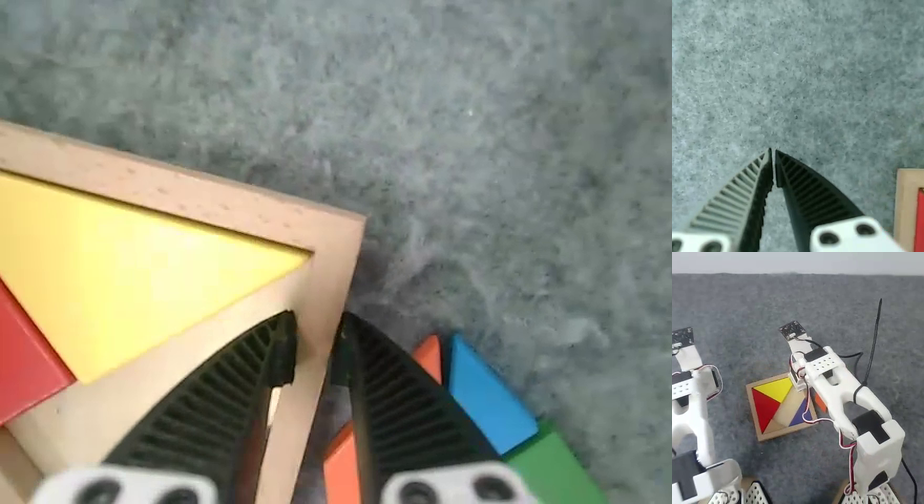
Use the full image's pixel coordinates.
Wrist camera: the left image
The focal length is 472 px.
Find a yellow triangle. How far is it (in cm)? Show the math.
Position in the image: (138, 274)
Opposite edges: (112, 370), (155, 211)
Apparent size = √((155 - 112)² + (370 - 211)²) = 165 px
True size ≈ 4.3 cm
Depth = focal length × true size / apparent size = 472 × 4.3 / 165 = 12.3 cm
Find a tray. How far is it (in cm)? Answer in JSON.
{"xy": [157, 185], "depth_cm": 11.1}
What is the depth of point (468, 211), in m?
0.125
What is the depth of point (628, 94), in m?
0.119
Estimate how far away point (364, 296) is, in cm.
13.0
